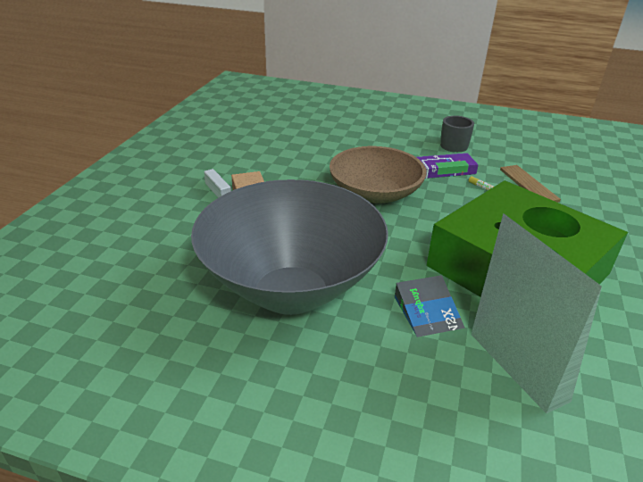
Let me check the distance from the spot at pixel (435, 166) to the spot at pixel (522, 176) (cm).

11.4cm

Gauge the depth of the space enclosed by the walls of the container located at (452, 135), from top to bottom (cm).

3.3cm

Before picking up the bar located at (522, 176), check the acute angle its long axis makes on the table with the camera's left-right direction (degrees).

73°

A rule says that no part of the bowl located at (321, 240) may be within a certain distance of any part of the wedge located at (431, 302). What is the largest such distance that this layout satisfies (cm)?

3.9cm

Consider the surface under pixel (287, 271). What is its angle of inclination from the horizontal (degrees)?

1°

